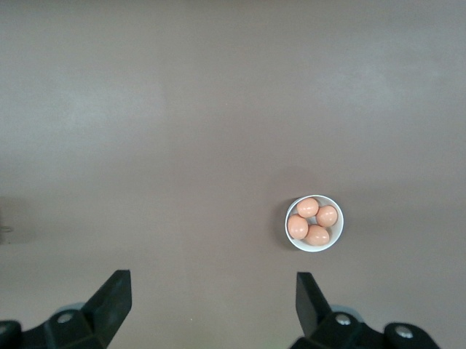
camera frame is x forward, y left, z up. where is the tan-orange egg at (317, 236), in centimetres?
(55.4, -16.4, -12.0)
